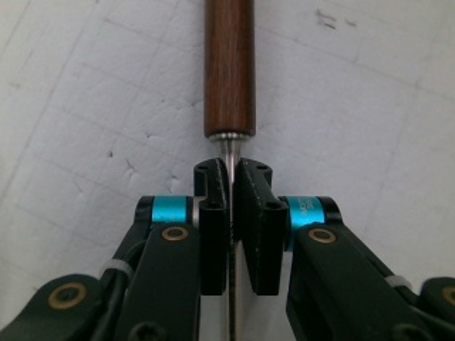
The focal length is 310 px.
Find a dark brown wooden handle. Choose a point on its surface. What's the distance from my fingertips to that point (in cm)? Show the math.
Where the fingertips would meet: pixel (226, 191), depth ≈ 11.4 cm
Dark brown wooden handle: pixel (228, 14), depth ≈ 8.9 cm
Ahead = object depth − fingertip depth = 8.9 − 11.4 = -2.5 cm
Right of the fingertips ≈ -0.2 cm
Down from the fingertips ≈ -5.3 cm
Distance = √(ahead² + right² + down²) = √((-2.5)² + (-0.2)² + (-5.3)²) = 5.9 cm
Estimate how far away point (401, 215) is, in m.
0.108
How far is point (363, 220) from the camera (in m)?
0.108
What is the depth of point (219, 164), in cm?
9.1
